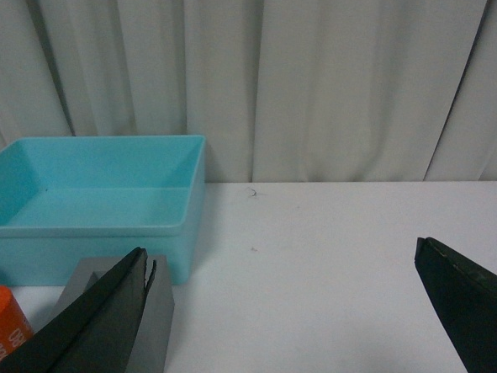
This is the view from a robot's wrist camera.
How far must the end effector travel sideways and vertically to aim directly at the orange cylinder, in cm?
Answer: 22.3 centimetres to the left, 19.6 centimetres down.
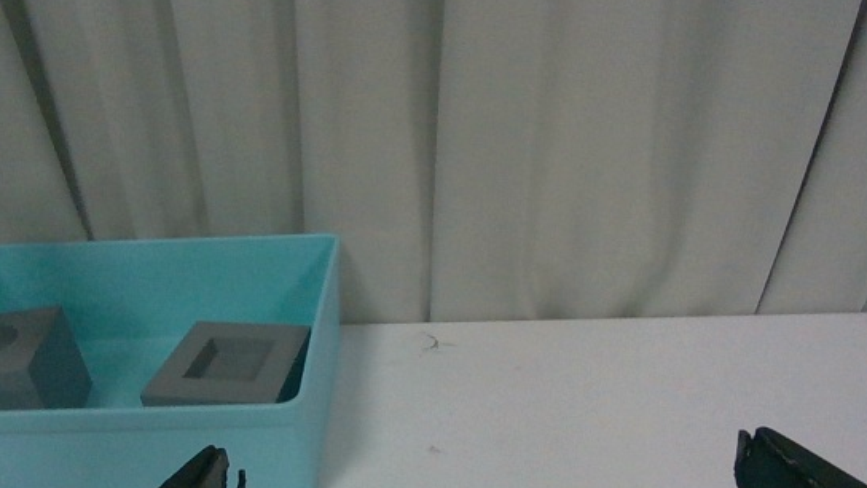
How far must the end effector travel sideways and vertically to aim directly at the box located at (67, 464), in cm?
Answer: 21.6 centimetres to the left, 20.5 centimetres down.
